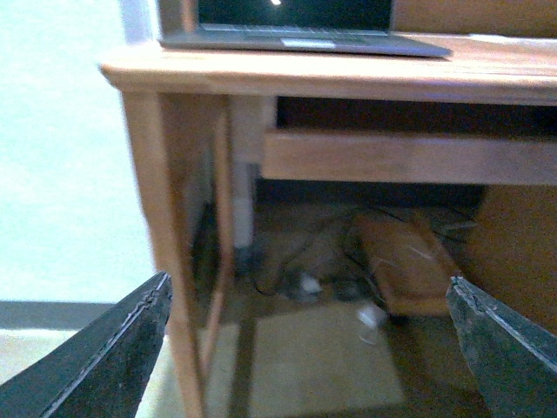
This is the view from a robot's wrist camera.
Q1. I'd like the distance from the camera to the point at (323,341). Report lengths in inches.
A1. 34.2 in.

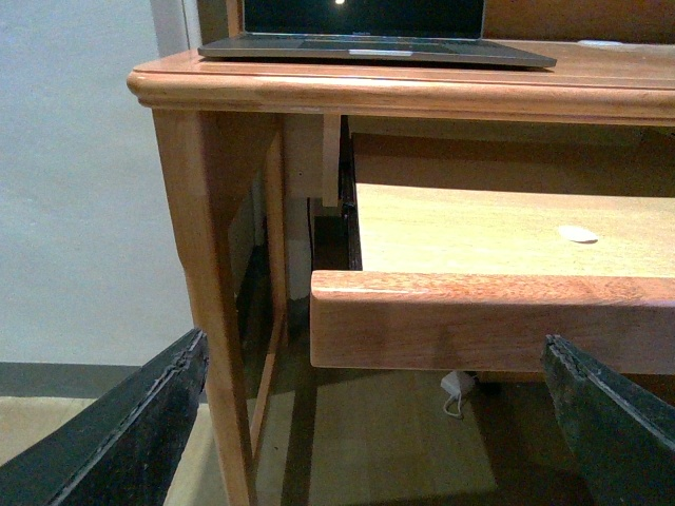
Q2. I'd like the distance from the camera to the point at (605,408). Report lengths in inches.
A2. 3.1 in.

